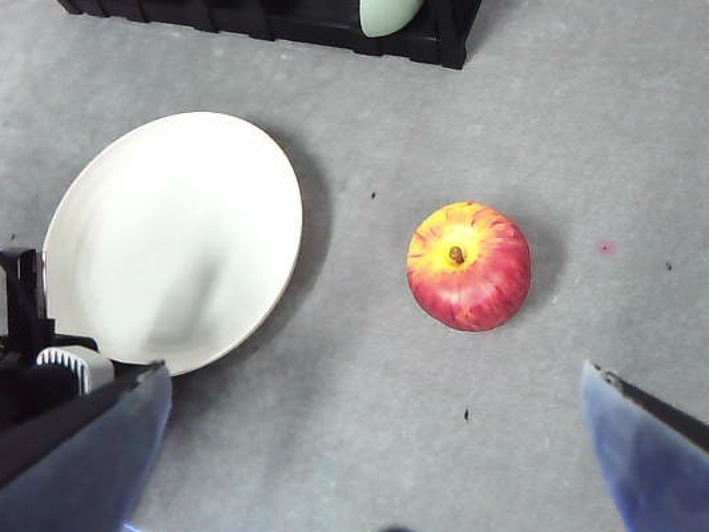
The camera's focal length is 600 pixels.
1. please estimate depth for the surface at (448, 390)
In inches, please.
14.1 in
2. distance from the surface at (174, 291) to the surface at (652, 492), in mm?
382 mm
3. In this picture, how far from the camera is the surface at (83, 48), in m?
0.570 m
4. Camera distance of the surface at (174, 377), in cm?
41.5 cm
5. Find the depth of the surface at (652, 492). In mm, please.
104 mm
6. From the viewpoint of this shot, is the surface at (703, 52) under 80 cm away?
yes
